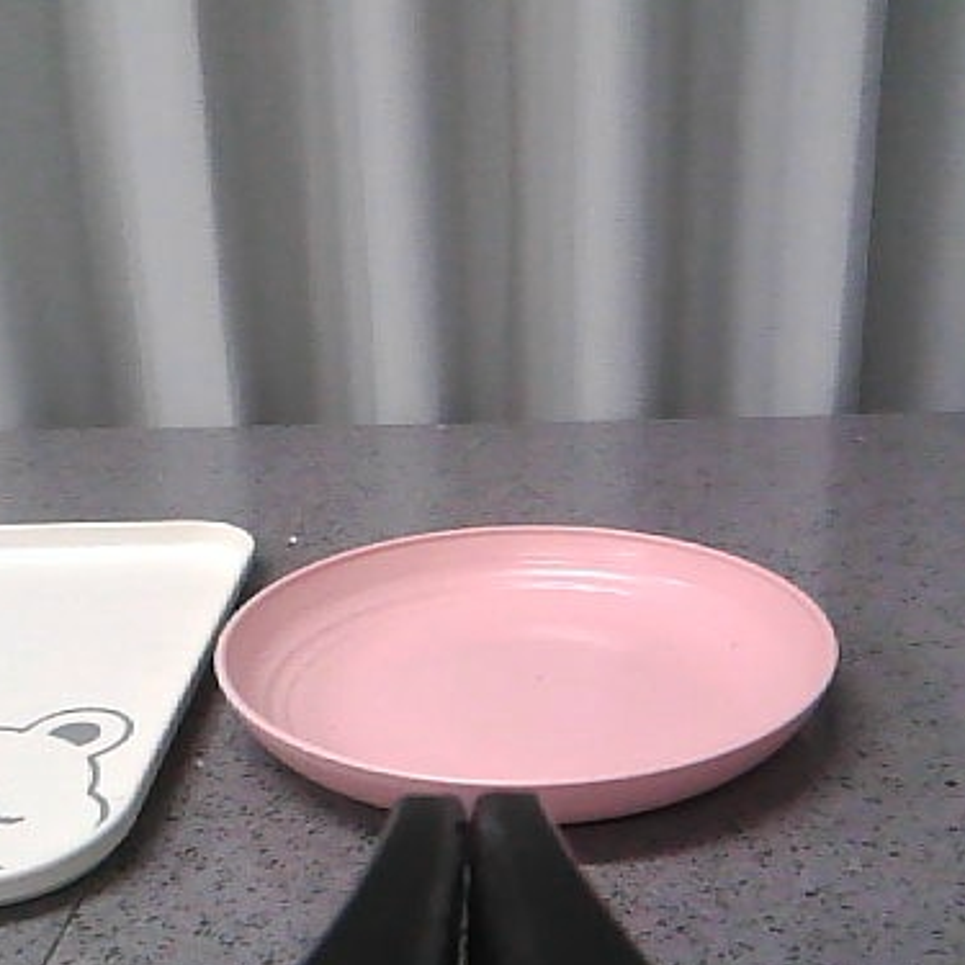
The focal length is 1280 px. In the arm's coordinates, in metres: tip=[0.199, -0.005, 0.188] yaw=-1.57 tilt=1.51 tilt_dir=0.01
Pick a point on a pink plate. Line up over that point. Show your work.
Pink plate: pixel (611, 672)
Where the gripper would land: below the image
Offset right in the image ≈ 0.043 m
Offset up in the image ≈ 0.274 m
Image right, in the arm's axes = (cos(yaw), sin(yaw)) = (cos(-1.57), sin(-1.57)) = (0.001, -1.000)
Image up, in the arm's axes = (-sin(yaw), cos(yaw)) = (1.000, 0.001)
Move = offset right × image right + offset up × image up = 0.043 × (0.001, -1.000) + 0.274 × (1.000, 0.001) = (0.274, -0.043) m
Goal = tip + move = (0.199, -0.005) + (0.274, -0.043) = (0.473, -0.048) m
Length of the move = √(0.274² + (-0.043)²) = 0.277 m
Already lined up (within 0.02 m)? 0.277 ≥ 0.02, so no
